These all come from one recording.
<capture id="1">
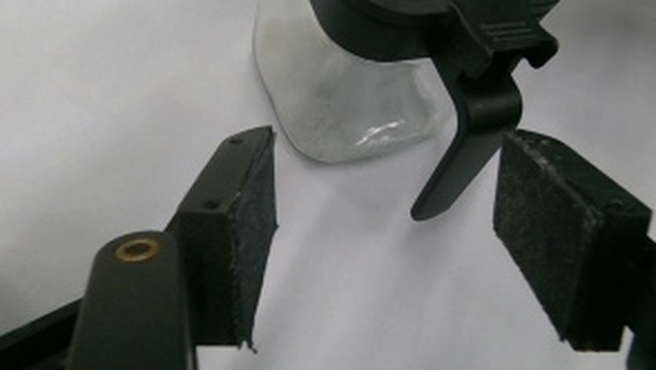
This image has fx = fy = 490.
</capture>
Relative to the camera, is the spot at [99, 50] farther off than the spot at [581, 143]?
No

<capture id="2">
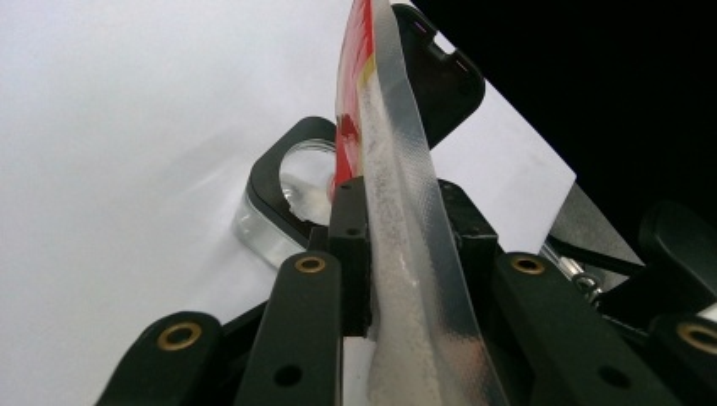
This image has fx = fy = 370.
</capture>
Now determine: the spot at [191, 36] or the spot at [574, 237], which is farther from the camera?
The spot at [574, 237]

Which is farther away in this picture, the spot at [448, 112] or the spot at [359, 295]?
The spot at [448, 112]

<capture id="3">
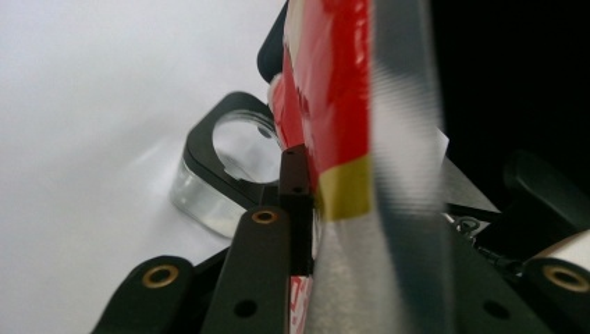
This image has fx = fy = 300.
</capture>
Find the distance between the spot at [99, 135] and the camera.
0.240 meters

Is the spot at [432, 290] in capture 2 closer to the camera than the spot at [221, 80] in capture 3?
Yes

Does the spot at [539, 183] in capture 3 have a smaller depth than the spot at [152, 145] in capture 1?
No

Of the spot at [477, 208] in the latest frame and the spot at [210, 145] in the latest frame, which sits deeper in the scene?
The spot at [477, 208] in the latest frame

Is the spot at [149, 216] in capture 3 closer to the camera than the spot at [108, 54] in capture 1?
No

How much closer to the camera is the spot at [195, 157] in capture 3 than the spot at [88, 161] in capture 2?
0.065 meters

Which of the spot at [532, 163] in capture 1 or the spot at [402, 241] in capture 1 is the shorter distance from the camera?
The spot at [532, 163] in capture 1

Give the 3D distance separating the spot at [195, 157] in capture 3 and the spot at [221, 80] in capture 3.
0.170 meters

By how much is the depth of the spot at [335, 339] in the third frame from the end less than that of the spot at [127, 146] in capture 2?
0.093 meters

